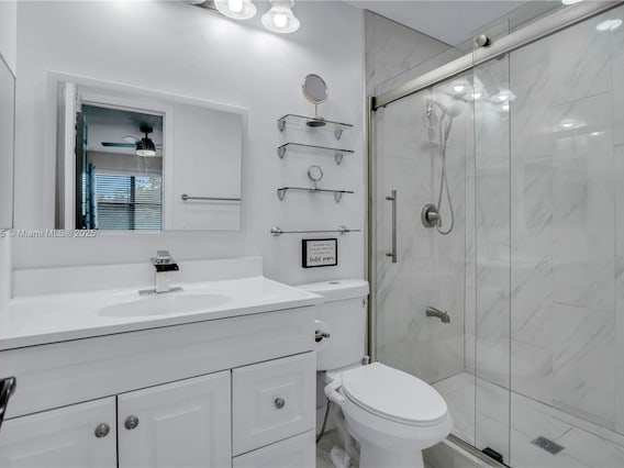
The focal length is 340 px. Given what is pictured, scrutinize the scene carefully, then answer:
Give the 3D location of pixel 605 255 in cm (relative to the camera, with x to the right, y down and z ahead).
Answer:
(130, 9, 154)

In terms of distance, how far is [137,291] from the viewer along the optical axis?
52.5 inches

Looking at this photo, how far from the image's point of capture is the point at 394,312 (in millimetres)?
2077

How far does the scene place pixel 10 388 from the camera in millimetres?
492

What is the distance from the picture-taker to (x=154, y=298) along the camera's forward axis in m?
1.28

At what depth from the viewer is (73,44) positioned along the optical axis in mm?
1284

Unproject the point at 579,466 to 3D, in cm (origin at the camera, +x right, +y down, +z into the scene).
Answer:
(113, 98, 147)

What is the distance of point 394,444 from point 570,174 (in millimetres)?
1404

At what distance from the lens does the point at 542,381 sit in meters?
1.80

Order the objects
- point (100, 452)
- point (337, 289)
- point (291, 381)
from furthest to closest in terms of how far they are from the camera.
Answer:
point (337, 289) > point (291, 381) > point (100, 452)

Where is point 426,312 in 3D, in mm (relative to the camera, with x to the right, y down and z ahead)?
(678, 465, 2043)

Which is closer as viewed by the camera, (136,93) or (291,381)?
(291,381)

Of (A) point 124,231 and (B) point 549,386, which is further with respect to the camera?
(B) point 549,386

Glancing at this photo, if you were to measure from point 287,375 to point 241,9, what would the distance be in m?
1.53

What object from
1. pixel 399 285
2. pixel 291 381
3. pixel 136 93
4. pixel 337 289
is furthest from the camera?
pixel 399 285

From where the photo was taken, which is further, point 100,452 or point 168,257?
point 168,257

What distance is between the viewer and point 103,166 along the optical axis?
1317mm

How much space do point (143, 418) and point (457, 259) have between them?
1.70 meters

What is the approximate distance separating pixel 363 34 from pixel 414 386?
193cm

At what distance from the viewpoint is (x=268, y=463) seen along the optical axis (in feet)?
3.67

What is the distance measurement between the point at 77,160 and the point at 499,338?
6.77 feet

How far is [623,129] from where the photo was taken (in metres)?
1.43

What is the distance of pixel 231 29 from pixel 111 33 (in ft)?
1.70
